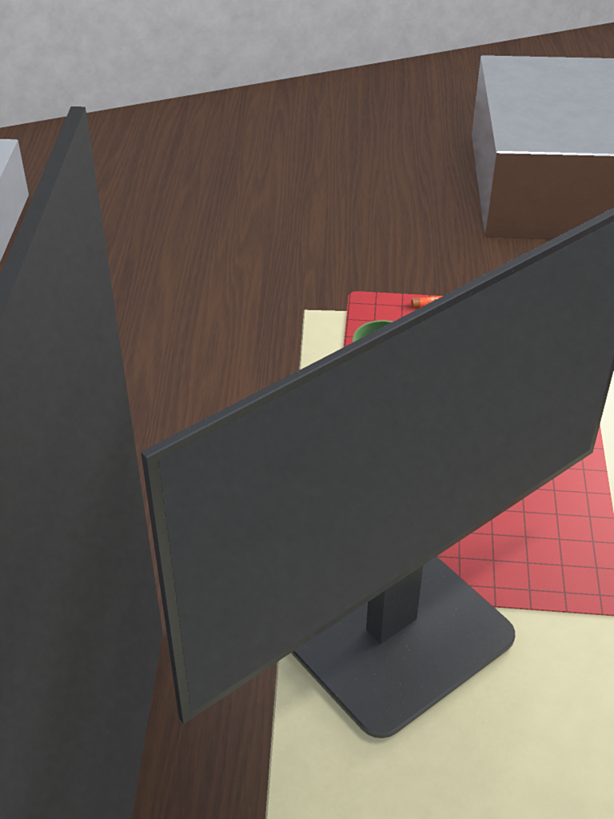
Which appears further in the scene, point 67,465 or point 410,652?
point 67,465

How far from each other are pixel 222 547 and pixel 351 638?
377 mm

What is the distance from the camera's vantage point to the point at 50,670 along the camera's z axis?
54.88 inches

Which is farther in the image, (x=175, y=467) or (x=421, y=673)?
(x=421, y=673)

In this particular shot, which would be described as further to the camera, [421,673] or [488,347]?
[421,673]

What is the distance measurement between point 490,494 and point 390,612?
0.169 meters

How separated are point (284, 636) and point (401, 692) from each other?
19.8 cm

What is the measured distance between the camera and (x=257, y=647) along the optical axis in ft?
3.379

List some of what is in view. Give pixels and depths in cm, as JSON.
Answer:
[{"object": "monitor", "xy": [380, 489], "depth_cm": 101.5}]

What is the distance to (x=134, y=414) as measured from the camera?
9.146 ft

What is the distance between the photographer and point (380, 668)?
1200 mm

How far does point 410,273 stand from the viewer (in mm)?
3236

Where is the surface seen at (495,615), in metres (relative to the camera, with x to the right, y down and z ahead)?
(0.215, 0.235, 1.252)

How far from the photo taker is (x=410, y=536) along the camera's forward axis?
1.104 metres

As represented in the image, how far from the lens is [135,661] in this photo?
6.537 feet

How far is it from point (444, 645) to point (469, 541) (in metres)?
0.165

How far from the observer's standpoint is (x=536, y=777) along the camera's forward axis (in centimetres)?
112.0

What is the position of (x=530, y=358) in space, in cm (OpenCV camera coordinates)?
(21.6, -4.9, 105.9)
